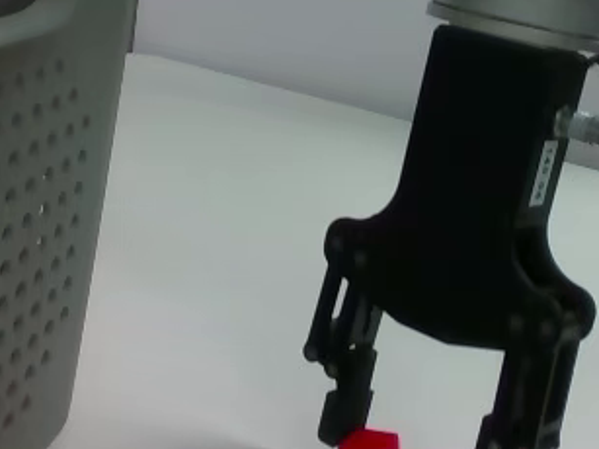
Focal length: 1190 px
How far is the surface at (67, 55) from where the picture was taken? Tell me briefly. 314 mm.
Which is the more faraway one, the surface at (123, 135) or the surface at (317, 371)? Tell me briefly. Farther: the surface at (123, 135)
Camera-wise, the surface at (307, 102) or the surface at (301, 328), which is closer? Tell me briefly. The surface at (301, 328), it seems.
